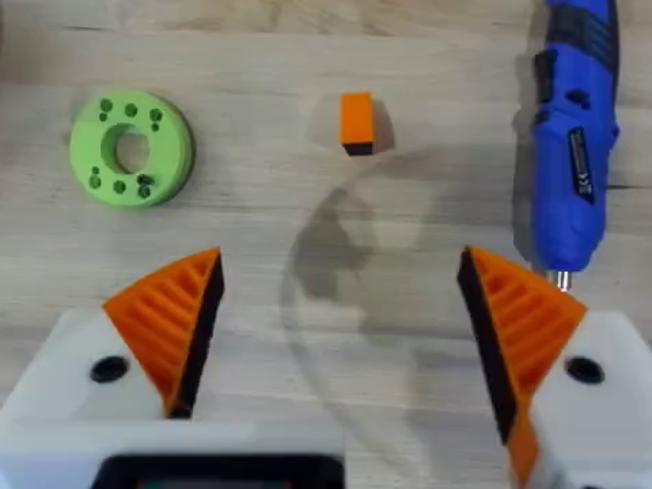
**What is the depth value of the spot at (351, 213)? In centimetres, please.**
38.0 centimetres

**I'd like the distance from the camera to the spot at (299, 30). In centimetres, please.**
37.1 centimetres

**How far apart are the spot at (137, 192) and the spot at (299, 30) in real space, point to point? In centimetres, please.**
17.1 centimetres

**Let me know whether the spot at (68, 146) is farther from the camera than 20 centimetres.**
Yes

